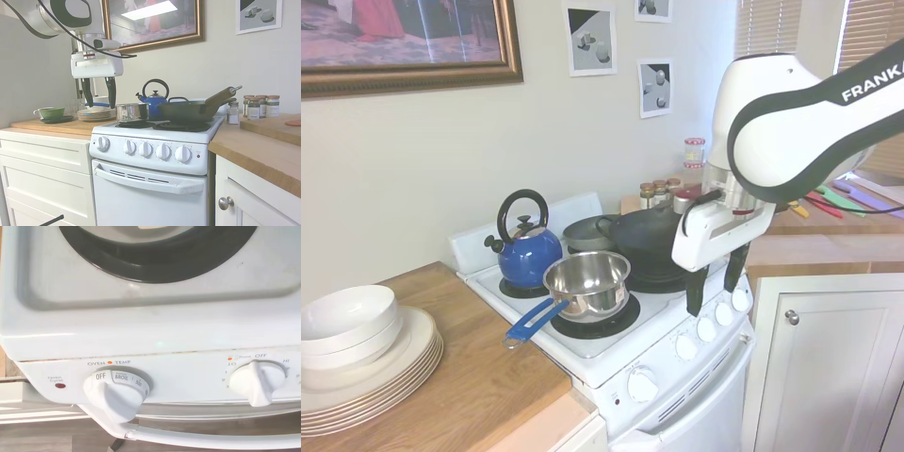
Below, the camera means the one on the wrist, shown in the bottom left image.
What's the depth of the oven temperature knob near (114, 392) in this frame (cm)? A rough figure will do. About 30 cm.
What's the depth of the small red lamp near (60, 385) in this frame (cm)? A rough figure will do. About 32 cm.
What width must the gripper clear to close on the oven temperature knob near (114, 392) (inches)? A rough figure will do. About 2 in.
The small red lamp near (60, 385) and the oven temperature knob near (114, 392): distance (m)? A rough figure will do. About 0.06 m.
